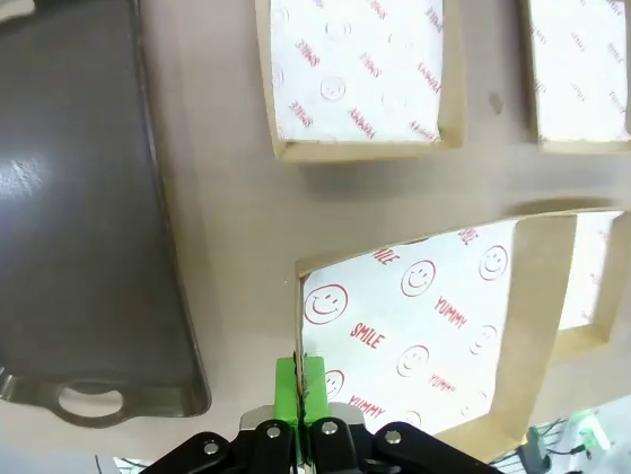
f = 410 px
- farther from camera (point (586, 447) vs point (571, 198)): Point (586, 447)
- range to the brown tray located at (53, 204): 12 inches
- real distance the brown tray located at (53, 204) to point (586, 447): 36 inches
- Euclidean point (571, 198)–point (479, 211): 4 inches
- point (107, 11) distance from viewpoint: 10 inches
